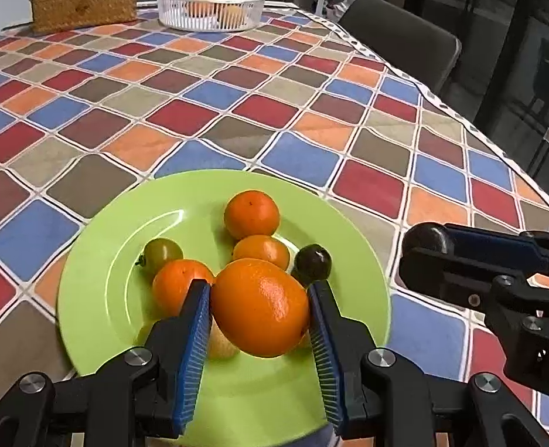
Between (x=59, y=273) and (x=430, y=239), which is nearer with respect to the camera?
(x=430, y=239)

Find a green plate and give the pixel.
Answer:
(99, 317)

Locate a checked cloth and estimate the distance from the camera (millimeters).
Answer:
[205,105], 425 millimeters

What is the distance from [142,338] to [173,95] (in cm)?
33.9

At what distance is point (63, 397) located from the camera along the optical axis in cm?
6.7

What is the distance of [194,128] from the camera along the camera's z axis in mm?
386

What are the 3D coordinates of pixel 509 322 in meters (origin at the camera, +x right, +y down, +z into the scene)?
(0.072, 0.032, 0.091)

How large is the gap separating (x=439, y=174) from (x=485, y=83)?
4.253 ft

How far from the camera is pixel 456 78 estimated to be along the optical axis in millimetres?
1482

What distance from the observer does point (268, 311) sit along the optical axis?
10.5 centimetres

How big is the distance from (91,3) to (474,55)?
5.005ft

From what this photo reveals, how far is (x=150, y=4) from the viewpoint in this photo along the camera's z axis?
2.708 ft

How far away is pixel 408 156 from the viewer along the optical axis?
1.340ft

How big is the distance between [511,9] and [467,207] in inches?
52.01

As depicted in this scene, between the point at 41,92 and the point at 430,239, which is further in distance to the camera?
the point at 41,92

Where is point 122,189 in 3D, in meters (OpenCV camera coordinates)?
(-0.135, -0.029, 0.301)

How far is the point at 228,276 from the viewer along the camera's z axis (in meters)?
0.11

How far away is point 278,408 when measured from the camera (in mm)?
178

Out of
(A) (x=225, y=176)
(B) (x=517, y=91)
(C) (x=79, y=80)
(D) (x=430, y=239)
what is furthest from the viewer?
(B) (x=517, y=91)
